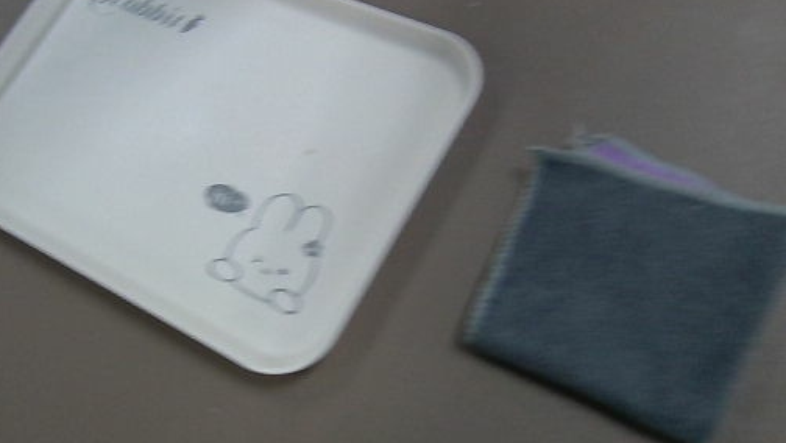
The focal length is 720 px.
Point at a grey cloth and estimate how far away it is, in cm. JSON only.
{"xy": [633, 281], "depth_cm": 35.4}
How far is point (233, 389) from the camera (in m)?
0.39
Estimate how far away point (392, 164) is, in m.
0.41
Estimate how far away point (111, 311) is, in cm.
42.0
